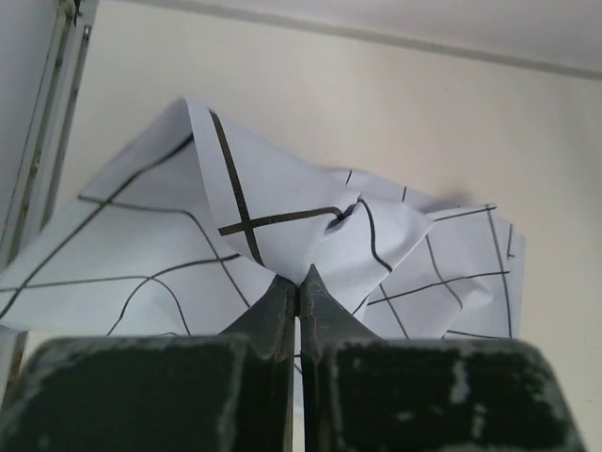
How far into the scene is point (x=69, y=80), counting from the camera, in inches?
17.9 in

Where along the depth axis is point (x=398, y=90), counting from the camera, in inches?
21.8 in

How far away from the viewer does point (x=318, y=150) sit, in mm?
492 mm

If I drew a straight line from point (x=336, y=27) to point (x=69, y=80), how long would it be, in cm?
38.4 cm

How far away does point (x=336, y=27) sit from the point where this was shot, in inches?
22.3 in

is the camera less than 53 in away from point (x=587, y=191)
yes

